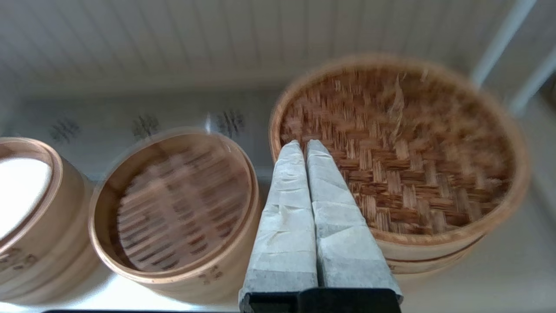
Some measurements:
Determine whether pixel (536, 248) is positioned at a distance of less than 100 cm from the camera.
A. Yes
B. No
A. Yes
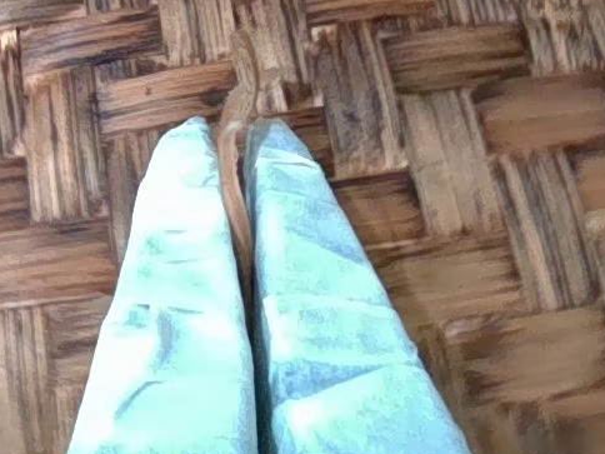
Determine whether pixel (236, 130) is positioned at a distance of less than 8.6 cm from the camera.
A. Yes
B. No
B. No
